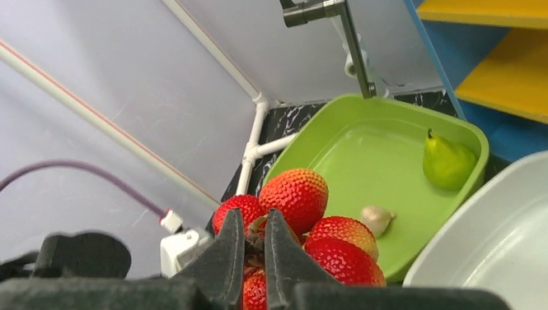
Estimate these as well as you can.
- Is it the surface at (x=80, y=104) or the surface at (x=101, y=81) that's farther from the camera?
- The surface at (x=101, y=81).
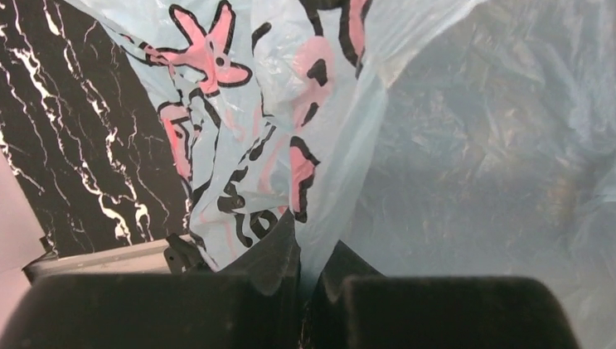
- Is it the surface at (x=110, y=259) or the surface at (x=566, y=58) that's farther from the camera?
- The surface at (x=110, y=259).
